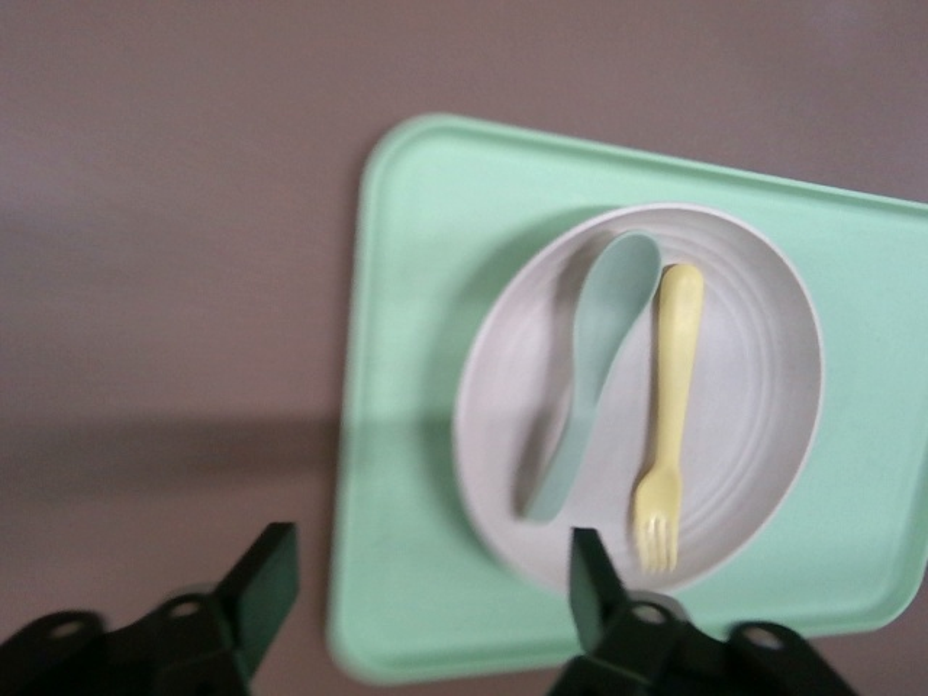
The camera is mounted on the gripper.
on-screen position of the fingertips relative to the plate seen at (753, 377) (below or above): below
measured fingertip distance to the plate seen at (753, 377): 21.4 centimeters
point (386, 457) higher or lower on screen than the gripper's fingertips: higher
